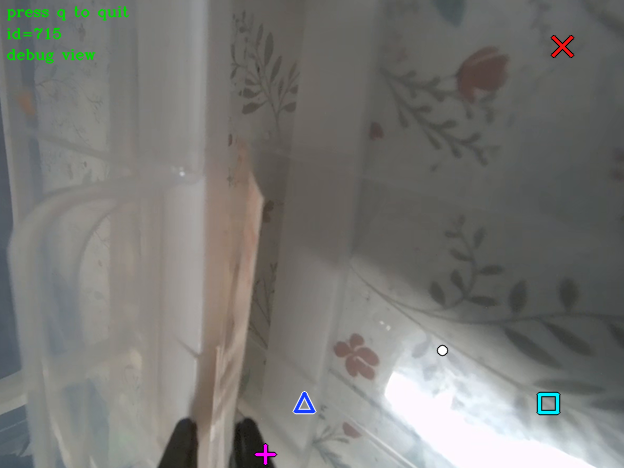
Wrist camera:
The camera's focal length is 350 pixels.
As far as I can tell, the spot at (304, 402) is 16.0 centimetres from the camera.
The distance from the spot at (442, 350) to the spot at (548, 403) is 2.5 centimetres.
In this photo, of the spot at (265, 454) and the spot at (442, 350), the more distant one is the spot at (442, 350).
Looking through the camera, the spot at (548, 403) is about 11.0 centimetres away.
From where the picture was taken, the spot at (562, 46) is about 9.9 centimetres away.
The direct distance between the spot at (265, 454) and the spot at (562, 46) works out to 10.9 centimetres.
